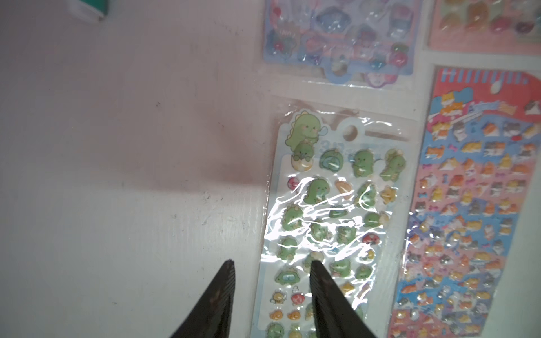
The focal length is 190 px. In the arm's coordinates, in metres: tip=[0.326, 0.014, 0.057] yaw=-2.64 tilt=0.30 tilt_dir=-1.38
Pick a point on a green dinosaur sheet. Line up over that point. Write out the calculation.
Green dinosaur sheet: at (336, 204)
Spot straight below the gripper: (265, 227)
Error right in the image ≈ 0.053 m
Error up in the image ≈ 0.015 m
Image right, in the arm's axes = (cos(yaw), sin(yaw)) = (cos(-2.64), sin(-2.64)) = (-0.877, -0.481)
Image up, in the arm's axes = (-sin(yaw), cos(yaw)) = (0.481, -0.877)
Move = error right × image right + error up × image up = 0.053 × (-0.877, -0.481) + 0.015 × (0.481, -0.877) = (-0.039, -0.039) m
Target = tip + move = (0.326, 0.014) + (-0.039, -0.039) = (0.287, -0.025) m
Length of the move = √((-0.039)² + (-0.039)²) = 0.055 m
Already lined up (within 0.02 m)? 0.055 ≥ 0.02, so no
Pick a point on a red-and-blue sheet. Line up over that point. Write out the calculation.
Red-and-blue sheet: at (468, 204)
Spot straight below the gripper: (265, 227)
Error right in the image ≈ 0.160 m
Error up in the image ≈ 0.011 m
Image right, in the arm's axes = (cos(yaw), sin(yaw)) = (cos(-2.64), sin(-2.64)) = (-0.877, -0.481)
Image up, in the arm's axes = (-sin(yaw), cos(yaw)) = (0.481, -0.877)
Move = error right × image right + error up × image up = 0.160 × (-0.877, -0.481) + 0.011 × (0.481, -0.877) = (-0.135, -0.087) m
Target = tip + move = (0.326, 0.014) + (-0.135, -0.087) = (0.191, -0.073) m
Length of the move = √((-0.135)² + (-0.087)²) = 0.161 m
Already lined up (within 0.02 m)? 0.161 ≥ 0.02, so no
